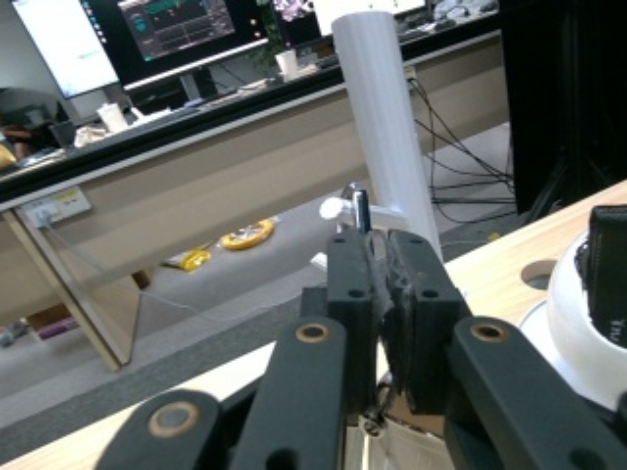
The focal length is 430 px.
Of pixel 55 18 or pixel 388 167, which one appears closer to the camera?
pixel 388 167

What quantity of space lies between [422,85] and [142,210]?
0.970 meters

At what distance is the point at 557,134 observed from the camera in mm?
1223

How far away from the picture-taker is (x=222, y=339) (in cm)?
146.0

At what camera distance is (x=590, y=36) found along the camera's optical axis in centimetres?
102.5

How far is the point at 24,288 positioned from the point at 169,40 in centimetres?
97.9

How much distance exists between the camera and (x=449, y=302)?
0.249ft

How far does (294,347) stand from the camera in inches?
2.63

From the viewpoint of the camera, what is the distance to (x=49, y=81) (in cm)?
343.5

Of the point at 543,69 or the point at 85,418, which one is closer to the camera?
the point at 543,69

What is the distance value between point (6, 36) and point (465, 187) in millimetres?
3497

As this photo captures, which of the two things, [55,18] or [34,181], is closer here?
[34,181]

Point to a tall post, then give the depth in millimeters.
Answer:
[381, 118], 148 millimeters

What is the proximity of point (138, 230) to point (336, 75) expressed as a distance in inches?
29.97

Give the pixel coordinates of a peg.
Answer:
(336, 208)

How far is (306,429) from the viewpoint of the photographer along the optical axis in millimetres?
52

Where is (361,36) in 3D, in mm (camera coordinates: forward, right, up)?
(139, 16, 66)

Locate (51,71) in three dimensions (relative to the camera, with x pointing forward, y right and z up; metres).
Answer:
(3.271, -1.935, 1.216)

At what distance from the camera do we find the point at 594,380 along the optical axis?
213mm
